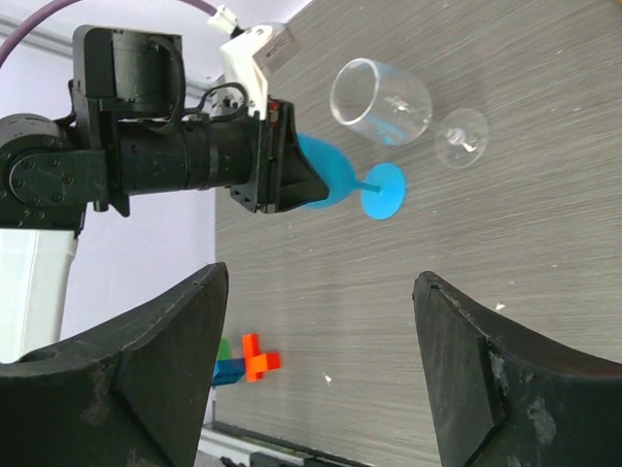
What depth would a depth sensor at the camera report for point (401, 315)? (in centimeters)
54.3cm from the camera.
Of the two, point (497, 224) and point (150, 69), which is closest to the camera?
Point (150, 69), I think.
delta depth point (367, 29) vs point (504, 19)? (in centimeters)
Something like 16.1cm.
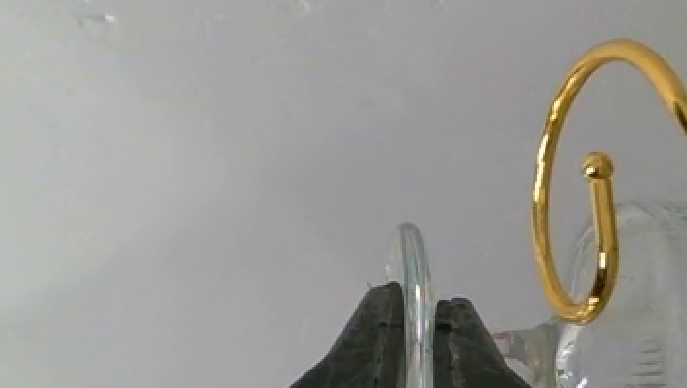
What depth would a depth sensor at the camera report for point (383, 336)? (in centimeters)
11.4cm from the camera.
Of the two, point (254, 240) and point (627, 16), which is closest to the camera?
Point (627, 16), I think.
